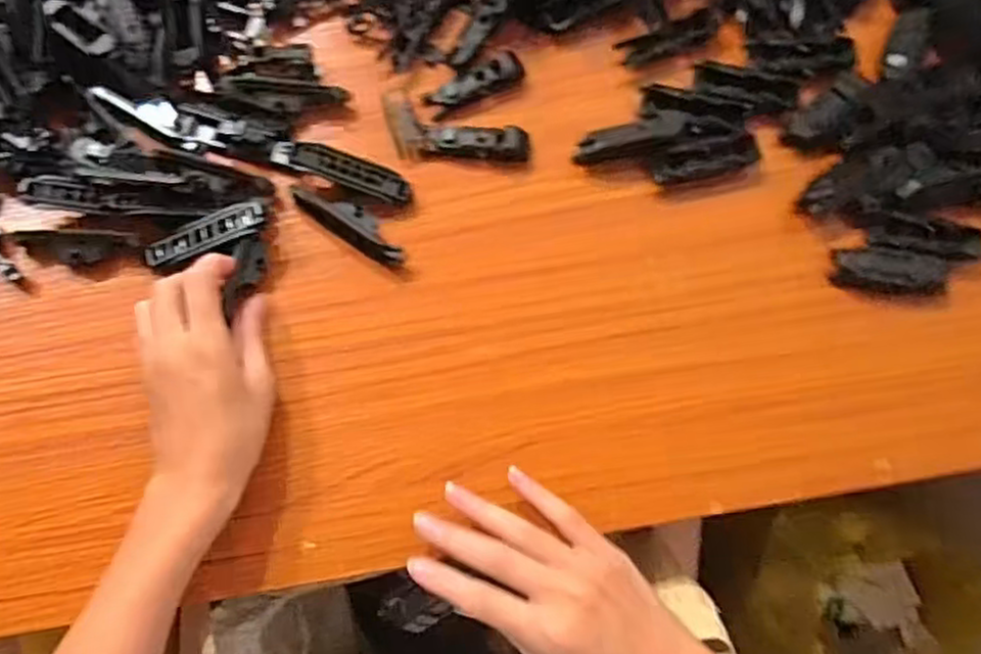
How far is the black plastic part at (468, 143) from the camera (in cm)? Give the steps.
Edge pixels: (420, 146), (531, 147)
Physical size ≈ 6.8 cm
Size in pixels = √((531 − 420)² + (147 − 146)²) = 111 px
Focal length ≈ 740 px
Depth = focal length × physical size / size in pixels = 740 × 6.8 / 111 = 45.3 cm
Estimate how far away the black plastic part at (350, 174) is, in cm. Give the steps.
Edge pixels: (290, 152), (413, 197)
Physical size ≈ 7.8 cm
Size in pixels = √((413 − 290)² + (197 − 152)²) = 131 px
Depth = focal length × physical size / size in pixels = 740 × 7.8 / 131 = 44.1 cm
